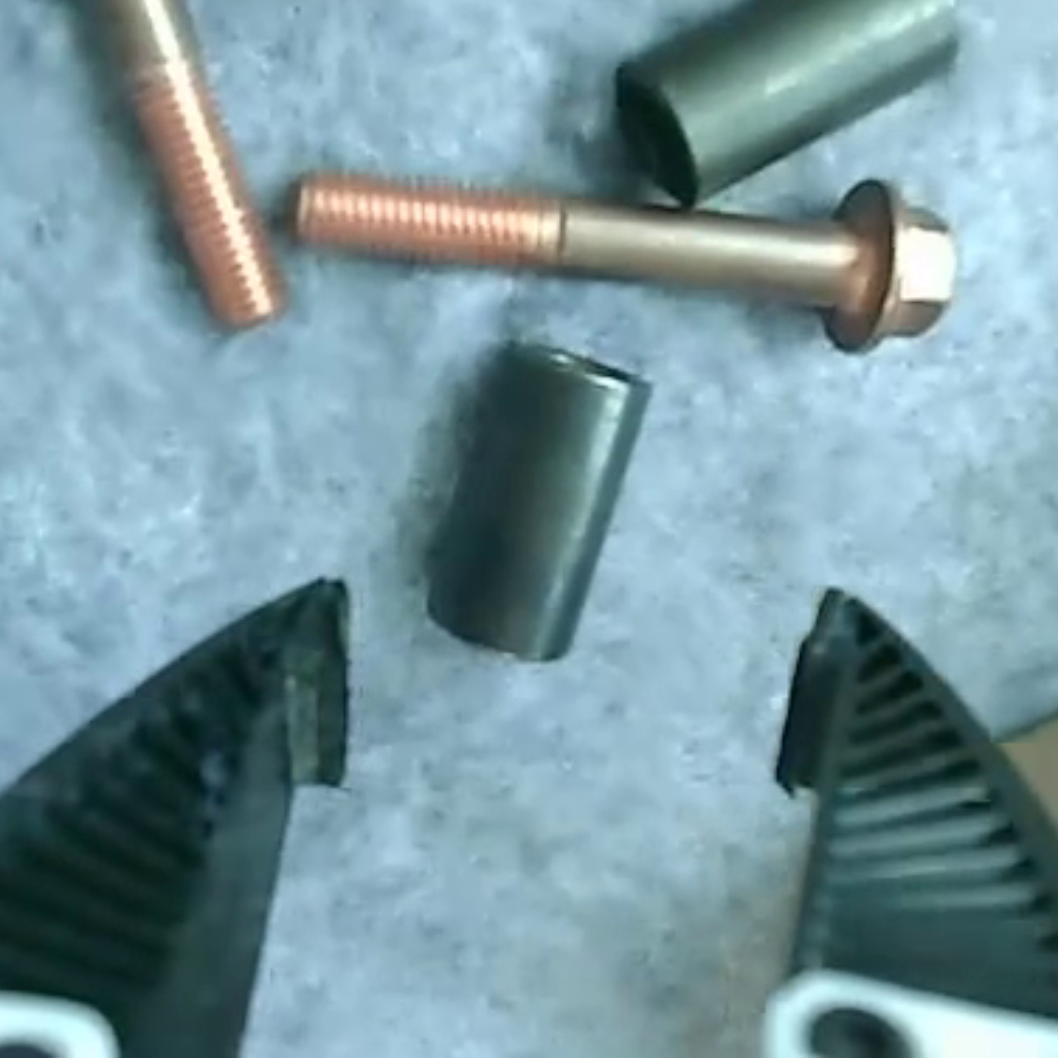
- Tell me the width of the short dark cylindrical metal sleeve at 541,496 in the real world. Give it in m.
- Roughly 0.019 metres.
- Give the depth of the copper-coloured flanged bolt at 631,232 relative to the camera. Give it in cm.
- Roughly 14.3 centimetres.
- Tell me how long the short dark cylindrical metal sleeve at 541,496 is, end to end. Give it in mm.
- Roughly 35 millimetres.
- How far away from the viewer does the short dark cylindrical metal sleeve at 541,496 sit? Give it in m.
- Roughly 0.142 metres.
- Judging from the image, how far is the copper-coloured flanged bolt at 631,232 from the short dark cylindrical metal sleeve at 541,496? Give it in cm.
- Roughly 3.1 centimetres.
